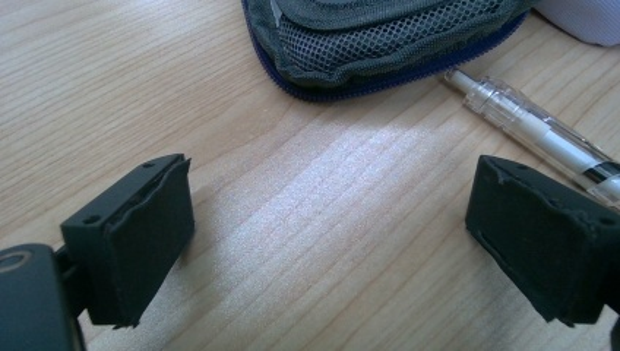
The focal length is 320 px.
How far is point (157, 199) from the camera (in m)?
0.073
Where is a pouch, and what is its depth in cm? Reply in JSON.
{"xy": [342, 48], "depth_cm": 10.6}
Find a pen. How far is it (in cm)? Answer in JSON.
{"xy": [493, 100], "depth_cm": 11.0}
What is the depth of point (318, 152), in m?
0.109
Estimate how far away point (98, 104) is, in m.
0.116
